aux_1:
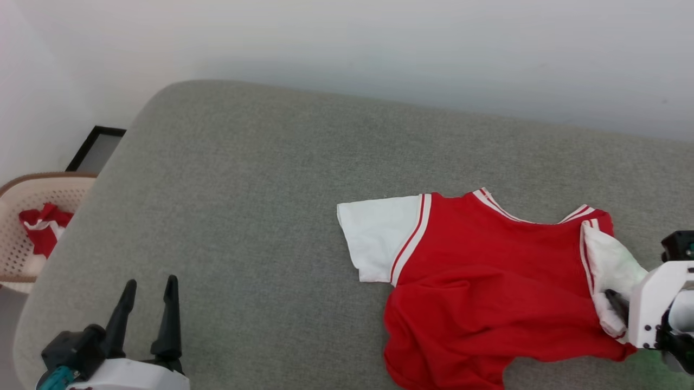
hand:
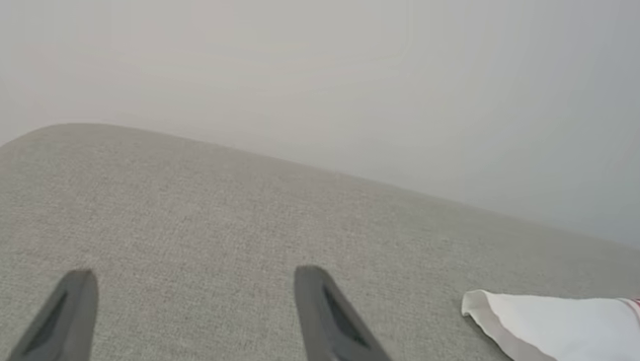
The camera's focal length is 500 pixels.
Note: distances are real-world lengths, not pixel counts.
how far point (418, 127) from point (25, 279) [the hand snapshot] Roughly 48.9 centimetres in a straight line.
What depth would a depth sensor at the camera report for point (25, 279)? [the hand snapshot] Depth: 25.9 centimetres.
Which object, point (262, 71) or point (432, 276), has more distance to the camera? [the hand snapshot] Point (262, 71), I'd say.
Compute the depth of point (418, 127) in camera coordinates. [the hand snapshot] Depth: 64.0 centimetres.
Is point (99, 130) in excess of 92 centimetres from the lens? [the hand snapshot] no
